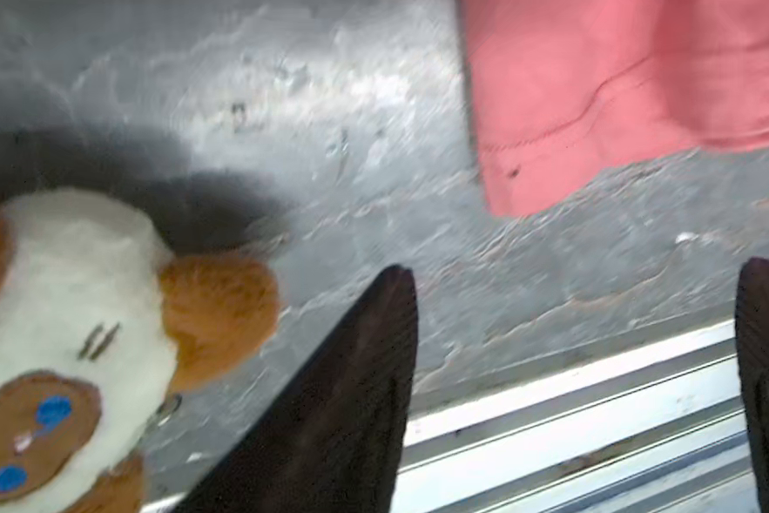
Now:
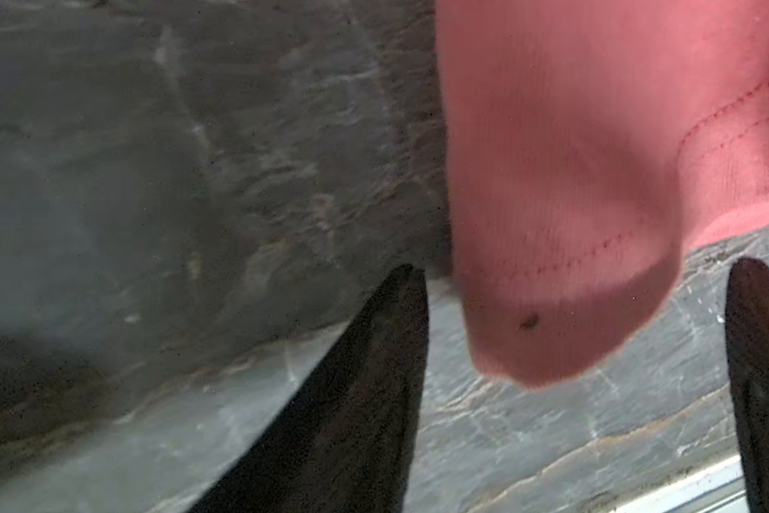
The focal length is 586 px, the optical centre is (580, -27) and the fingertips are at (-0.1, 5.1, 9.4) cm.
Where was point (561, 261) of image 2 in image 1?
[531, 137]
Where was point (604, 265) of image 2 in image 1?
[555, 146]
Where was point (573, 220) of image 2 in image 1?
[537, 120]
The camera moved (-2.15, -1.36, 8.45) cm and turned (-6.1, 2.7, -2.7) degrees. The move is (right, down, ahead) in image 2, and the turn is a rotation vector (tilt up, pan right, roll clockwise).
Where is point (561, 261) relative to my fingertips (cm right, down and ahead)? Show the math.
Match in image 1: (531, 137)
Lens distortion: small
Without the rotation = (531, 137) rotated by (6.1, -2.7, 2.7) degrees = (498, 69)
Parallax in y = 69 - 261 = -192 px
Pixels from centre = 69 - (-27) = 96 px
Depth = (focal length · move down - pixels from centre · move ahead) / parallax = (586 · (-1.36) - 96 · 8.45) / (-192) = (-796.96 - 811.2) / (-192) = -1608.16 / (-192) = 8.4 cm
Right of the camera ≈ -0.3 cm
Down from the camera ≈ 3.9 cm
Offset = (right, down, depth) - fingertips = (-0.3, 3.9, 8.4) - (-0.1, 5.1, 9.4) = (-0.2, -1.2, -1.0) cm
Between the fingers? maybe
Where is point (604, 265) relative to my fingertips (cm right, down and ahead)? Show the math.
Match in image 1: (555, 146)
Lens distortion: small
Without the rotation = (555, 146) rotated by (6.1, -2.7, 2.7) degrees = (522, 79)
Parallax in y = 79 - 265 = -186 px
Pixels from centre = 79 - (-27) = 106 px
Depth = (focal length · move down - pixels from centre · move ahead) / parallax = (586 · (-1.36) - 106 · 8.45) / (-186) = (-796.96 - 895.7) / (-186) = -1692.66 / (-186) = 9.1 cm
Right of the camera ≈ 0.4 cm
Down from the camera ≈ 4.2 cm
Offset = (right, down, depth) - fingertips = (0.4, 4.2, 9.1) - (-0.1, 5.1, 9.4) = (0.5, -0.9, -0.3) cm
Between the fingers? yes
